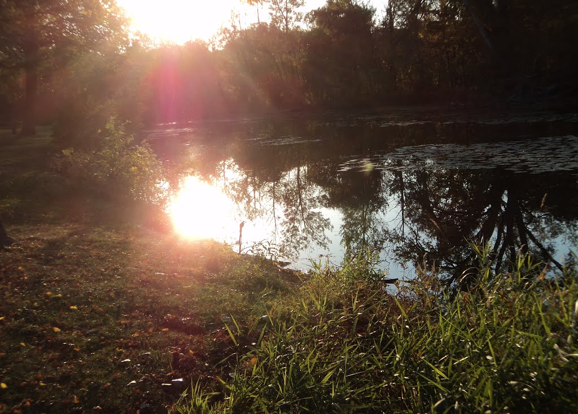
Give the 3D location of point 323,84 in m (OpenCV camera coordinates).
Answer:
(3.56, -12.75, 46.12)

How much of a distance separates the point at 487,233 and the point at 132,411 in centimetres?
722

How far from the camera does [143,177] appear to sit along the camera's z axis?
13.0 meters

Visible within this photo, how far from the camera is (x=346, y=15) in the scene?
45812mm

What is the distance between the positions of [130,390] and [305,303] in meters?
2.23

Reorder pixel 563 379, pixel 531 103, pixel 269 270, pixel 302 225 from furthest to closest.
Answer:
1. pixel 531 103
2. pixel 302 225
3. pixel 269 270
4. pixel 563 379

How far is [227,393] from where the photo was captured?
454cm

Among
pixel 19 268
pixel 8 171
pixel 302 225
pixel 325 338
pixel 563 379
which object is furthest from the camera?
pixel 8 171

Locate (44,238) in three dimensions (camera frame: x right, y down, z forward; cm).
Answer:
(-457, 58, 827)

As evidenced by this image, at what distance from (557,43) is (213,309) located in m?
37.1

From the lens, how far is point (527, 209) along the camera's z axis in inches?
385

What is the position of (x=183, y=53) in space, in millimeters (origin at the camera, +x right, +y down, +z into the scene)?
(-13329, -19368, 56094)

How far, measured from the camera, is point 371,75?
43.0m

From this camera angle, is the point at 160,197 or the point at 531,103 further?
the point at 531,103

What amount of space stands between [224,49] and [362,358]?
56435 mm

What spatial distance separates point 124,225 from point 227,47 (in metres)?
49.1

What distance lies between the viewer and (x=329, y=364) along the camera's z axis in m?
4.14

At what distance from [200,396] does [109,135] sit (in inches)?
540

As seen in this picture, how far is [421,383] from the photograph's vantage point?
364cm

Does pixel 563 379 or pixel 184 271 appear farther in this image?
pixel 184 271

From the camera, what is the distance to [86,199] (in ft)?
40.7

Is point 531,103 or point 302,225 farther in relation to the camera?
point 531,103

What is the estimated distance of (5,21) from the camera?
1298cm
